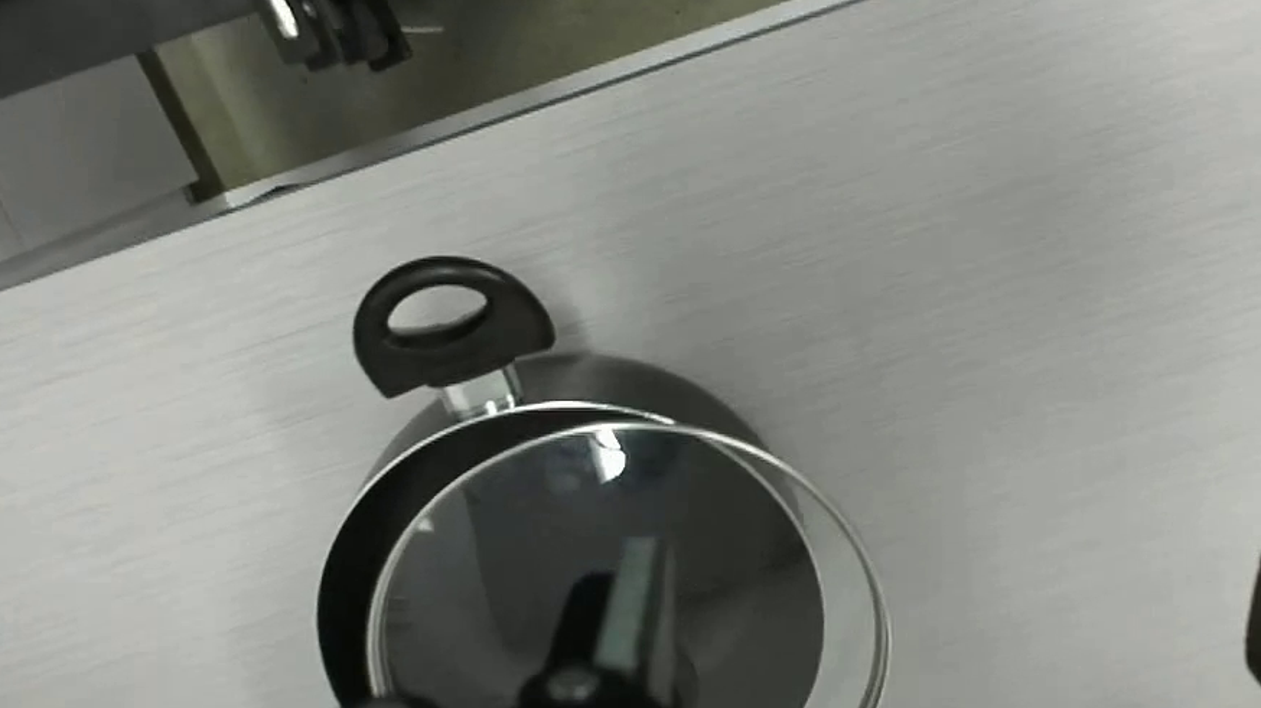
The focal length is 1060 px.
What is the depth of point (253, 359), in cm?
55.3
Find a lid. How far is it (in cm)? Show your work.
Position in the image: (651, 503)
Edges: (392, 552), (884, 612)
Size in the image = √((884 − 392)² + (612 − 552)²) = 496 px
Real size ≈ 23.1 cm
Distance = focal length × real size ÷ size in the image = 1060 × 23.1 ÷ 496 = 49.4 cm
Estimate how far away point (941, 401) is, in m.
0.597
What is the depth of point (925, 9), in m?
0.511
